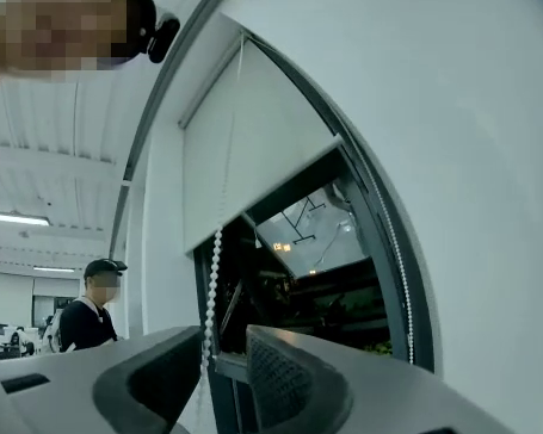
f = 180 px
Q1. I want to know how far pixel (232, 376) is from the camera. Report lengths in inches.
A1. Maybe 20.5 inches.

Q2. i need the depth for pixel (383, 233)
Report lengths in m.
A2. The camera is 0.369 meters from pixel (383, 233).

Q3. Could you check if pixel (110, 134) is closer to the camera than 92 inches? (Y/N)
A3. Y

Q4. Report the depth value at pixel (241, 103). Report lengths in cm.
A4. About 72.5 centimeters from the camera.

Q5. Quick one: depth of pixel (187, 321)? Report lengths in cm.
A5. Its depth is about 61.5 centimeters.

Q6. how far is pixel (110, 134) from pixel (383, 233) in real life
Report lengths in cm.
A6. About 209.1 centimeters apart.

